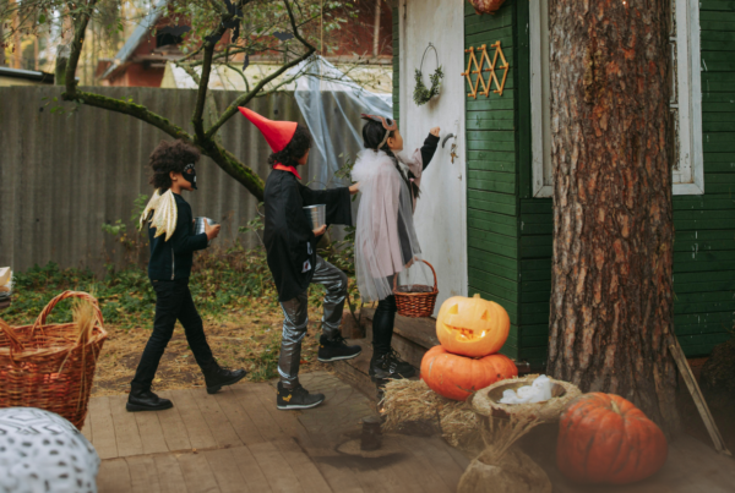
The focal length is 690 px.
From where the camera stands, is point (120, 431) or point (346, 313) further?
point (346, 313)

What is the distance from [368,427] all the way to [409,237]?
149 cm

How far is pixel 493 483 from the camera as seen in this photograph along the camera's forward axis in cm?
311

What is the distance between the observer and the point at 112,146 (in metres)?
8.87

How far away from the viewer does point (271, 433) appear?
170 inches

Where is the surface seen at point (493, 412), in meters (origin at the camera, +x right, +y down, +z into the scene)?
(0.60, 0.80, 3.30)

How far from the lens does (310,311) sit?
8.05m

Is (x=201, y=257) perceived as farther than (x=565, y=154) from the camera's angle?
Yes

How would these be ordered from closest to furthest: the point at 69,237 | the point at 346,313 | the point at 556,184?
the point at 556,184 < the point at 346,313 < the point at 69,237

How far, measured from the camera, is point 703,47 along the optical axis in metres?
4.68

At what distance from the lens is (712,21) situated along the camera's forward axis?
4695mm

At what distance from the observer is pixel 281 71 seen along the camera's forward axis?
6.54 metres

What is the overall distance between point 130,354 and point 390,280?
2894 mm

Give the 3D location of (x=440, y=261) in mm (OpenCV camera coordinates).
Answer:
(601, 121, 5648)

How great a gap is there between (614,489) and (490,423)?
698 millimetres

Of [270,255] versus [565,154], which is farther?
[270,255]

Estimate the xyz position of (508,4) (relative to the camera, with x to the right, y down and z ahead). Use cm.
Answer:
(93, -159, 449)

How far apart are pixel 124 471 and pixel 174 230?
1648mm

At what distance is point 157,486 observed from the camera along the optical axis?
356cm

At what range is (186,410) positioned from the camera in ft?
15.6

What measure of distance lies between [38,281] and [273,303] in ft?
9.54

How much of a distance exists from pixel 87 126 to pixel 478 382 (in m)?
6.85

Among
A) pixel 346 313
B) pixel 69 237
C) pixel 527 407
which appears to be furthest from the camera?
pixel 69 237
